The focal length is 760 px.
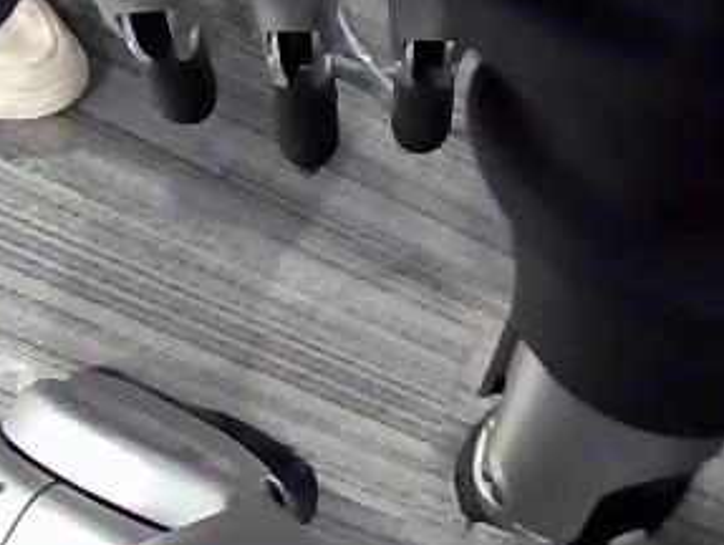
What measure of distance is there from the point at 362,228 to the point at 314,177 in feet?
0.182

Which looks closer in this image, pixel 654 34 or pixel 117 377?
pixel 654 34

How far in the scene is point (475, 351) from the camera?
0.612 m

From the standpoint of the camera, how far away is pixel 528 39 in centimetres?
6.1

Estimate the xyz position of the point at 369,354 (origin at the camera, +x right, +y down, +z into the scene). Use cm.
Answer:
(0.7, 6.5, 59.1)

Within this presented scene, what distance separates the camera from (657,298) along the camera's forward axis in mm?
73

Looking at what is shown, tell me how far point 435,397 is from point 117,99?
0.334 metres

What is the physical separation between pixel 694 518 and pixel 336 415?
319 millimetres

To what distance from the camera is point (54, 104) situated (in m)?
0.565

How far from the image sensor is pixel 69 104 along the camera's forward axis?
578mm

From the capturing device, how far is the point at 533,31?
6.0 centimetres

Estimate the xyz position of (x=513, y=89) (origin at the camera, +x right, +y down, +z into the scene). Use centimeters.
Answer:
(1.3, -1.6, 6.6)

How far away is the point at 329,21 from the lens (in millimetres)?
140

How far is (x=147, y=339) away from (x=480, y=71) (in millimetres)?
518

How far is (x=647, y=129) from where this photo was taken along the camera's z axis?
0.060 metres

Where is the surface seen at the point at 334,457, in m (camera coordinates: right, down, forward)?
(-0.020, 0.139, 0.572)

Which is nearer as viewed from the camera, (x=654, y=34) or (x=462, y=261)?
(x=654, y=34)

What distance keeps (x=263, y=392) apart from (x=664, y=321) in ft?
1.672

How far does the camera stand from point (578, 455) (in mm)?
117

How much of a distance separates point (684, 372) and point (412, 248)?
53.4cm

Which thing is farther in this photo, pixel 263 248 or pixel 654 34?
pixel 263 248
